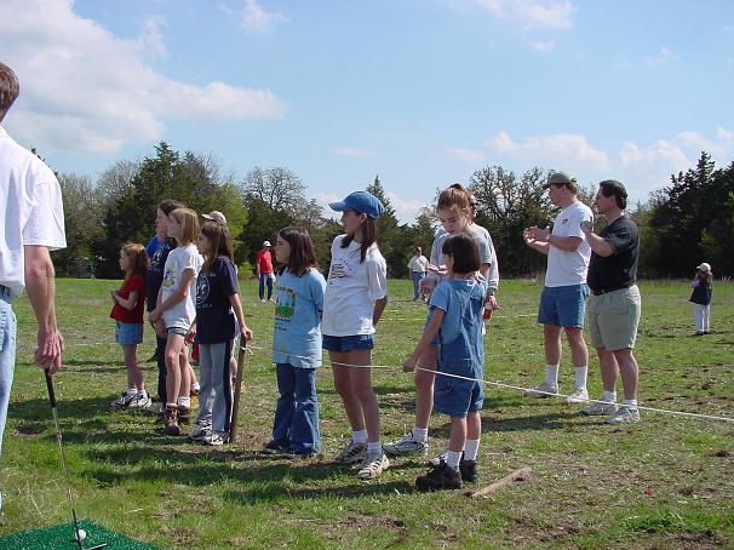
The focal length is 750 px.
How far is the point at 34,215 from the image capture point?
3.26 m

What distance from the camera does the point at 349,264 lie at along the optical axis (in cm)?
575

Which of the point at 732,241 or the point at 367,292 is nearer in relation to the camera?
the point at 367,292

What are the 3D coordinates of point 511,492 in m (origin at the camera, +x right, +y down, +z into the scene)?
(0.98, 1.47, 5.10)

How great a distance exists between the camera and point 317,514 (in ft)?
15.4

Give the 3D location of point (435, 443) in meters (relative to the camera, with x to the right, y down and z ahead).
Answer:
(0.59, 1.45, 6.47)

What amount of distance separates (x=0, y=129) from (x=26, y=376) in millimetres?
7109

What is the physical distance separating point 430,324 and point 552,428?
243 cm

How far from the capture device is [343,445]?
6.49 metres

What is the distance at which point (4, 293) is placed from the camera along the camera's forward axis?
3205 millimetres

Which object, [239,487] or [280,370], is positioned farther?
[280,370]

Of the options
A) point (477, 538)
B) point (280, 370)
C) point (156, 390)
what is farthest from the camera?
point (156, 390)

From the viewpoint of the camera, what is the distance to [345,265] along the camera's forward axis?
5.76 metres

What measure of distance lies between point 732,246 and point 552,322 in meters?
63.4

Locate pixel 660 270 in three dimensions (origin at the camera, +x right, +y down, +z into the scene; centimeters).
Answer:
(2606, -38, 6681)

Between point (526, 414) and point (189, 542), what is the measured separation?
428 cm

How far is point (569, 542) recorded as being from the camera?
427cm

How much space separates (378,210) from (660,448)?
3.05 metres

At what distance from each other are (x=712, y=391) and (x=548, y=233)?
3003mm

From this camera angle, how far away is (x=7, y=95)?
3.30 m

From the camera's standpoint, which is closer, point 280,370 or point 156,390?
point 280,370

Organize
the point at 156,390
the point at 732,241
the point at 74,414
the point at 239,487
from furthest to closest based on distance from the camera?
the point at 732,241, the point at 156,390, the point at 74,414, the point at 239,487

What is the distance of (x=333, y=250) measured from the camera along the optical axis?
604 centimetres
